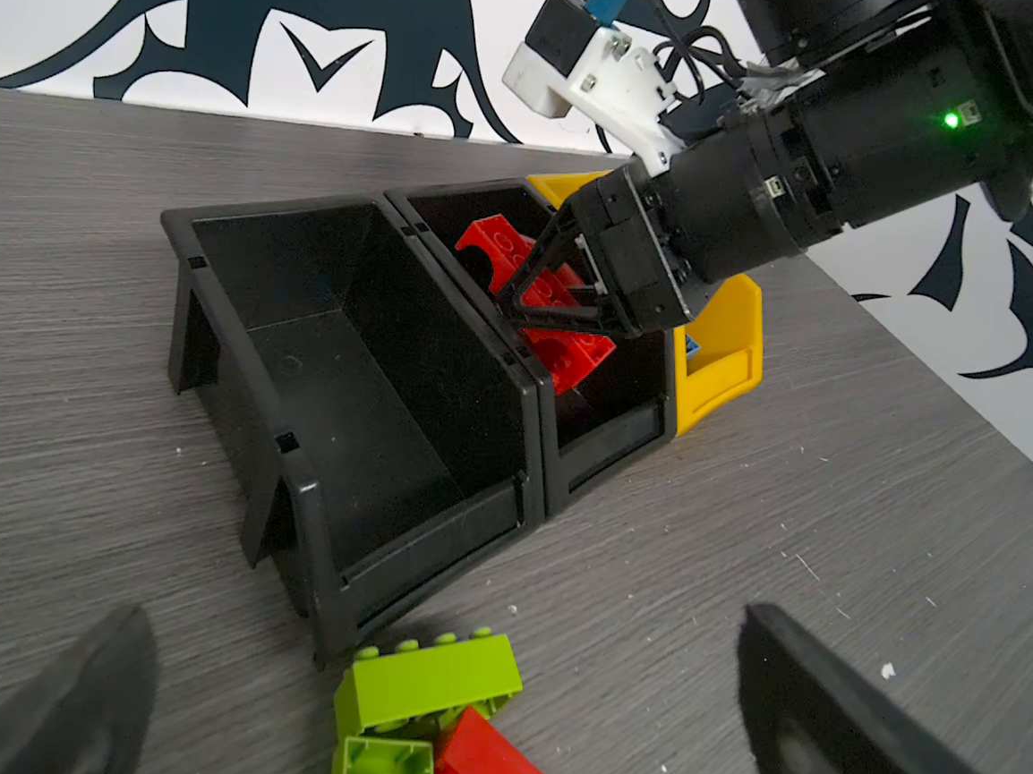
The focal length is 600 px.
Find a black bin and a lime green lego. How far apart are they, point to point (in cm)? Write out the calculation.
Black bin: pixel (366, 394), depth ≈ 33.7 cm
Lime green lego: pixel (402, 695), depth ≈ 21.0 cm
Offset across the image ≈ 8.5 cm
Depth offset = 33.7 - 21.0 = 12.7 cm
Distance = sqrt(offset across the image^2 + depth offset^2) = sqrt(8.5^2 + 12.7^2) = 15.3 cm
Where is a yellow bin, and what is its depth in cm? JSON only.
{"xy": [718, 375], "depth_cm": 40.0}
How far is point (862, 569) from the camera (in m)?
0.382
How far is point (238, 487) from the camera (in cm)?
27.6
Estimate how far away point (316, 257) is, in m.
0.333
